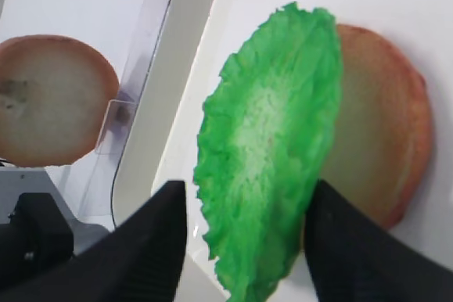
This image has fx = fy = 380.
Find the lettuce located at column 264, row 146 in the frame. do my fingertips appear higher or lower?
lower

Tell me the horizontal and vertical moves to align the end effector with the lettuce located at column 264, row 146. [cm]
1 centimeter right, then 2 centimeters up

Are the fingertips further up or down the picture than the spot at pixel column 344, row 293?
up

